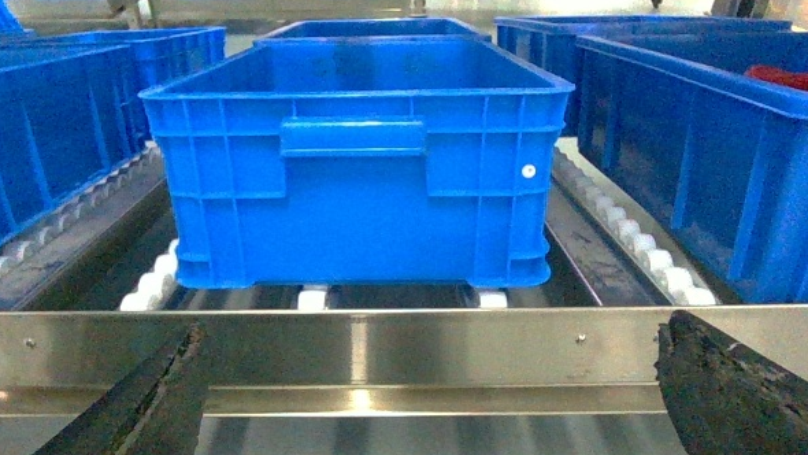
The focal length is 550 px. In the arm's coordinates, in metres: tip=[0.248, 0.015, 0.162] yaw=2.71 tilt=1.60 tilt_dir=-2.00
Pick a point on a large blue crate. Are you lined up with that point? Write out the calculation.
Large blue crate: at (358, 159)
Spot straight below the gripper: below the picture
Gap right in the picture: about -0.029 m
Gap up in the picture: about 0.288 m
Picture right, in the arm's axes = (cos(yaw), sin(yaw)) = (cos(2.71), sin(2.71)) = (-0.908, 0.418)
Picture up, in the arm's axes = (-sin(yaw), cos(yaw)) = (-0.418, -0.908)
Move = gap right * picture right + gap up * picture up = -0.029 * (-0.908, 0.418) + 0.288 * (-0.418, -0.908) = (-0.094, -0.274) m
Goal = tip + move = (0.248, 0.015) + (-0.094, -0.274) = (0.154, -0.259) m
Distance to move = sqrt((-0.094)^2 + (-0.274)^2) = 0.290 m
Lined up (within 0.02 m)? 0.290 >= 0.02, so no
